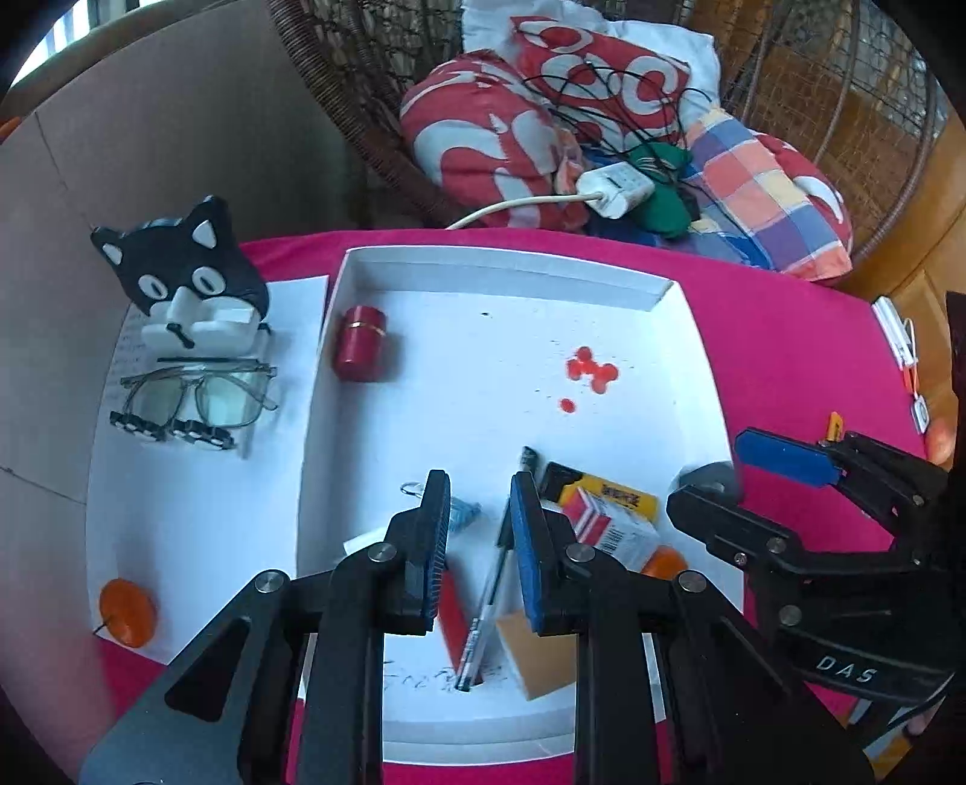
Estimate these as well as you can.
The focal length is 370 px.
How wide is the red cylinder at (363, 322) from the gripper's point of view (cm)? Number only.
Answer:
2.7
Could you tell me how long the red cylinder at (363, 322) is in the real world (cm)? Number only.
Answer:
4.8
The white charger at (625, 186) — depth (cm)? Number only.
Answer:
32.7
